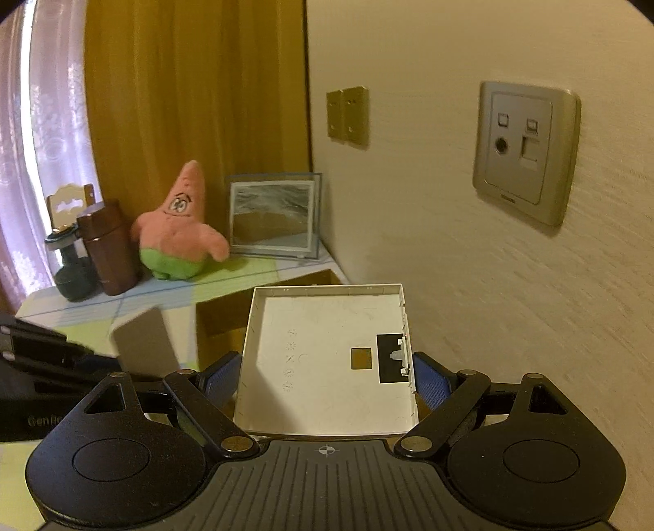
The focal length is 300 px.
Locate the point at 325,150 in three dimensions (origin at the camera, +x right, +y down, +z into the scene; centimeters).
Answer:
(0.1, -25.8, 56.2)

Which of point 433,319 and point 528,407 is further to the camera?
point 433,319

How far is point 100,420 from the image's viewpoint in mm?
53

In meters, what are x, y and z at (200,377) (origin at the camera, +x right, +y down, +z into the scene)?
(-0.044, 0.033, 0.098)

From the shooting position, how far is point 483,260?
22.4cm

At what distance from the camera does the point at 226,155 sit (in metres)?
0.601

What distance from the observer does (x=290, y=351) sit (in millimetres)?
147

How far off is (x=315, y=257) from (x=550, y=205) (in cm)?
49.3

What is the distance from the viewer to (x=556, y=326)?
0.518 ft

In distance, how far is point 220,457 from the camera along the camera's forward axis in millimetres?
54

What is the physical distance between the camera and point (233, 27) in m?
0.455

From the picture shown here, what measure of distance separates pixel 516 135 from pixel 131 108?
2.242 feet

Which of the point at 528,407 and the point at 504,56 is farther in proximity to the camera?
the point at 504,56

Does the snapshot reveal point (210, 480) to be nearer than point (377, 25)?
Yes

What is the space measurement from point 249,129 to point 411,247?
465 millimetres

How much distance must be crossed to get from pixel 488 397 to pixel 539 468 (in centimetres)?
3.9

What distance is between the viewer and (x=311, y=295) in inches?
6.54

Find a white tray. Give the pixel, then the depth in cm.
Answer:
[327, 363], 14.2 cm
